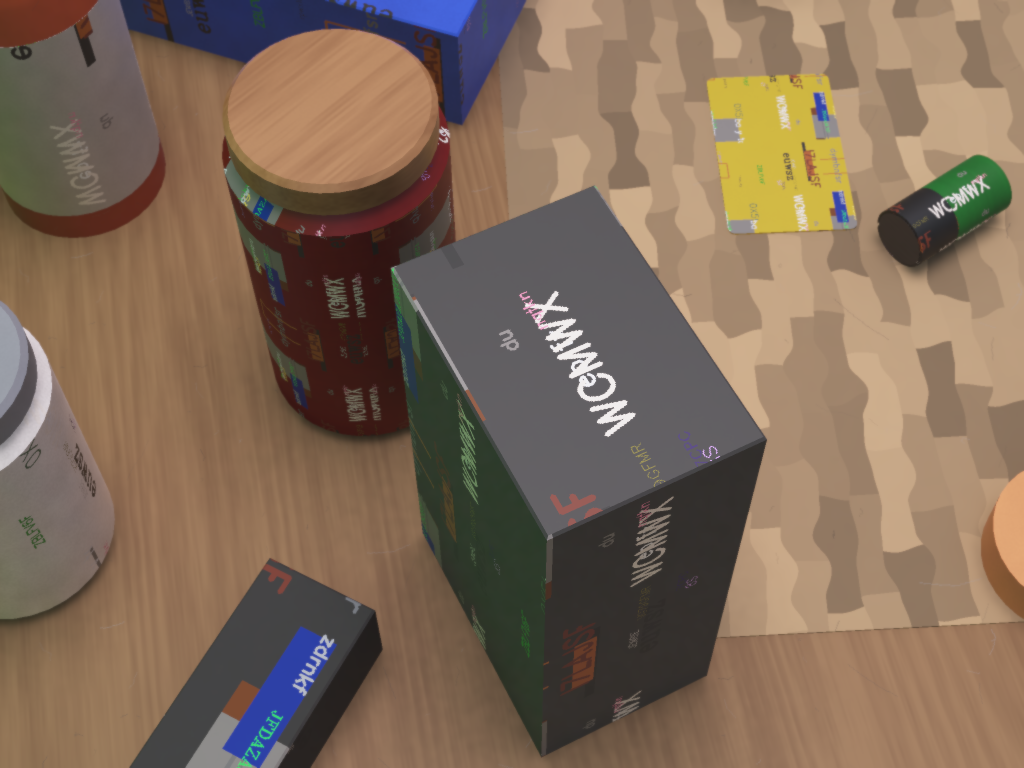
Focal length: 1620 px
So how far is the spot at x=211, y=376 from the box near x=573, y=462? approximately 25.5 centimeters
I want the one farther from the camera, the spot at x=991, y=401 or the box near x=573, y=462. the spot at x=991, y=401
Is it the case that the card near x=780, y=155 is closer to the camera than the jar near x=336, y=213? no
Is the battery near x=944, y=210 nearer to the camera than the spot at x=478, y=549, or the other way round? the spot at x=478, y=549
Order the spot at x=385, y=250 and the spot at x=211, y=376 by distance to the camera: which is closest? the spot at x=385, y=250
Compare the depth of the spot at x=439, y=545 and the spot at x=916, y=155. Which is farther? the spot at x=916, y=155
